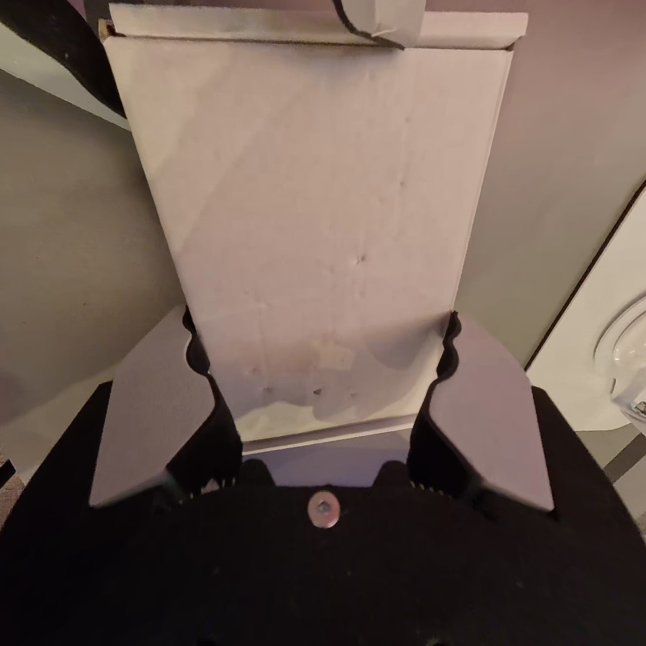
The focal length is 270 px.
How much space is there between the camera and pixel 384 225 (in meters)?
0.094

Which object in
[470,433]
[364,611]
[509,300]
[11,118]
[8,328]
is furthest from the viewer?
[509,300]

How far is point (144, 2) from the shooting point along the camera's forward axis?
9.4cm

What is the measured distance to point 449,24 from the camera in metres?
0.069

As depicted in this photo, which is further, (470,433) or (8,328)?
(8,328)

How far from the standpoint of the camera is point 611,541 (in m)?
0.049

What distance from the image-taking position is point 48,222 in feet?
0.403

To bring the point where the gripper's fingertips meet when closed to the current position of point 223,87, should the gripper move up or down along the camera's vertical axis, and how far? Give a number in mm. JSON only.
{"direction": "up", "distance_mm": 50}

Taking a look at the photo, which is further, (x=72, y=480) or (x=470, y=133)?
(x=470, y=133)

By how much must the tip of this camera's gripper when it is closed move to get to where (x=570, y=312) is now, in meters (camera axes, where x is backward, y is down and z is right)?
(-0.047, 0.003, 0.174)

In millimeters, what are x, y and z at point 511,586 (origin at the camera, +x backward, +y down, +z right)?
(-41, 40, 28)

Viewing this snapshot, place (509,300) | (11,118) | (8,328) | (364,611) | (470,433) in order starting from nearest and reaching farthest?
(364,611)
(470,433)
(11,118)
(8,328)
(509,300)

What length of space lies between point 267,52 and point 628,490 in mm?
600

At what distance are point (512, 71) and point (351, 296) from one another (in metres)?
0.126

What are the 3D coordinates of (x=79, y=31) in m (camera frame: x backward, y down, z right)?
(-0.073, -0.078, -0.066)

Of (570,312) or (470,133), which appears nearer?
(470,133)

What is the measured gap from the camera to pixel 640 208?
158 mm

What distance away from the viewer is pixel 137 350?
91mm

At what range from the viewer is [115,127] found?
111 mm

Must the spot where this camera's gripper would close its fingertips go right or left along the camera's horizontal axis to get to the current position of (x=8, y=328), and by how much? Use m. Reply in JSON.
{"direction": "left", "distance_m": 0.166}

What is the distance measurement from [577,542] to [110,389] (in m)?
0.111

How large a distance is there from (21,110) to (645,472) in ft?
2.108

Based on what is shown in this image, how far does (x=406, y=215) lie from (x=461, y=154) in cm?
2.4

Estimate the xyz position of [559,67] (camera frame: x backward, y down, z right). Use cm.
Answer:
(-12.2, -11.5, 10.7)

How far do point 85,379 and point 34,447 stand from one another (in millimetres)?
73

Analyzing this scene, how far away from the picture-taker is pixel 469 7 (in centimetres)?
10.8

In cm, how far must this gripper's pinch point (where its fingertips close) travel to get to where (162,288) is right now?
8.7
